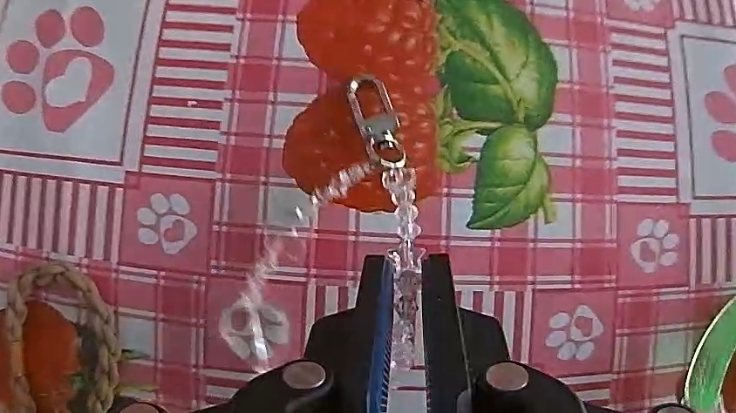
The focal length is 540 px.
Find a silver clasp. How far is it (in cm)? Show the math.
Location: (381, 128)
Endpoints: (359, 77), (395, 168)
Size in the image = √((395 − 359)² + (168 − 77)²) = 98 px
Real size ≈ 3.0 cm
Distance = focal length × real size ÷ size in the image = 540 × 3.0 ÷ 98 = 16.5 cm
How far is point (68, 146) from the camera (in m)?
0.15
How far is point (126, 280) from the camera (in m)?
0.14
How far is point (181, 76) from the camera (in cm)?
15.9
